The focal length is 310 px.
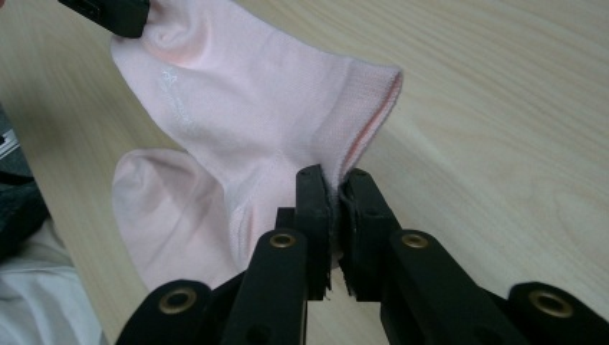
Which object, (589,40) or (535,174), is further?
(589,40)

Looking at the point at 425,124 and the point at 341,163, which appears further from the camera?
the point at 425,124

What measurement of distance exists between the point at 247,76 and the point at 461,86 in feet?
0.513

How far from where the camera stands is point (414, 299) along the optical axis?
0.185 ft

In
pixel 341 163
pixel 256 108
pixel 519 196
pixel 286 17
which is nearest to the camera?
pixel 341 163

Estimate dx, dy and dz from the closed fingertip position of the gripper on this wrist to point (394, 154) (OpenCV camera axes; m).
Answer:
(0.051, -0.018, 0.094)

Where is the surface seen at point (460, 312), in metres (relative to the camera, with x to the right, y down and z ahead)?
(0.025, 0.022, 0.049)

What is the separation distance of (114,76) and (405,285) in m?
0.316

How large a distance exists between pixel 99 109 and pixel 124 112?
0.027 meters

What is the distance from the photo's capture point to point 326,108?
0.342ft

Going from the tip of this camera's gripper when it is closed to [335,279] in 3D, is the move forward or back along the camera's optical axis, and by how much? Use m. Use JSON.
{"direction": "forward", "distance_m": 0.070}

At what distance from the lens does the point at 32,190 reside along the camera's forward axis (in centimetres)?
26.9

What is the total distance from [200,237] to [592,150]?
0.804 feet

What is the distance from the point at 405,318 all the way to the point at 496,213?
0.149 m

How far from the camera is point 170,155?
0.234 metres

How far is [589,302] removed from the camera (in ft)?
0.515

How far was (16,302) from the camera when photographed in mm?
248

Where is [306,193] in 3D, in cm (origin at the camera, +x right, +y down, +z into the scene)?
(0.1, 0.6, 8.5)

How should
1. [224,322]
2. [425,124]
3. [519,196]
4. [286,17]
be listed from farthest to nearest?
[286,17] > [425,124] > [519,196] > [224,322]

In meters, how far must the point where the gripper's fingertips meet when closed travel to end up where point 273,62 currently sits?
0.060

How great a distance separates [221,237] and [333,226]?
0.425 ft

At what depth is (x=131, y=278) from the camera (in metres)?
0.207

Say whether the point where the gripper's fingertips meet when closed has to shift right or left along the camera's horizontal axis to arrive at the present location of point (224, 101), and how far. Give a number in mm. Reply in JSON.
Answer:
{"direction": "left", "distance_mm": 42}

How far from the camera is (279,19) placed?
0.274 m

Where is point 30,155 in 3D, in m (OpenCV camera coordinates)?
(-0.235, -0.014, 0.267)

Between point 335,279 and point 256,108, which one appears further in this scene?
point 335,279

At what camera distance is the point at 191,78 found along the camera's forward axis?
6.06 inches
